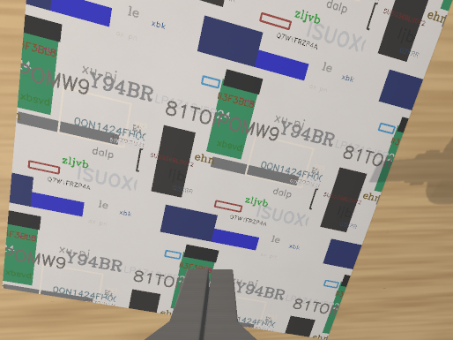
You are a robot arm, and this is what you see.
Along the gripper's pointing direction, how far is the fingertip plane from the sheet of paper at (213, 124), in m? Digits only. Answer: 0.080
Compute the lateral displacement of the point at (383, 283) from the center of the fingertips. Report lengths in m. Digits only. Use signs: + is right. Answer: 0.106
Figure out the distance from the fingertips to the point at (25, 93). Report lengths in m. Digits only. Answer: 0.136
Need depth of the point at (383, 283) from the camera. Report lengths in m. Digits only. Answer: 0.194
